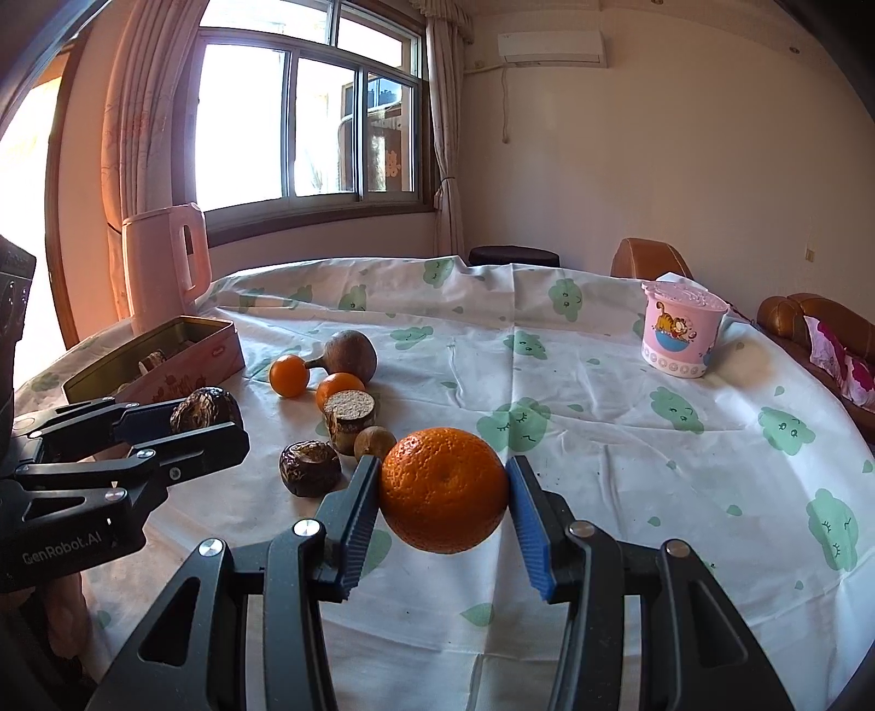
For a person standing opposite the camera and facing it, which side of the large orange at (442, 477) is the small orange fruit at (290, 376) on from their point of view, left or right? right
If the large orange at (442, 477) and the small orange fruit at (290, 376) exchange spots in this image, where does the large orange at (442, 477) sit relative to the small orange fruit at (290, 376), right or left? left
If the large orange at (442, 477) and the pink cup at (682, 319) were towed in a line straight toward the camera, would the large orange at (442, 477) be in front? yes
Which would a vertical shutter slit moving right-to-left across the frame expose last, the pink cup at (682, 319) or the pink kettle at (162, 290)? the pink kettle
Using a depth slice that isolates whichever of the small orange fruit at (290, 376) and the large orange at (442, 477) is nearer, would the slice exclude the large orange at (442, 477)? no
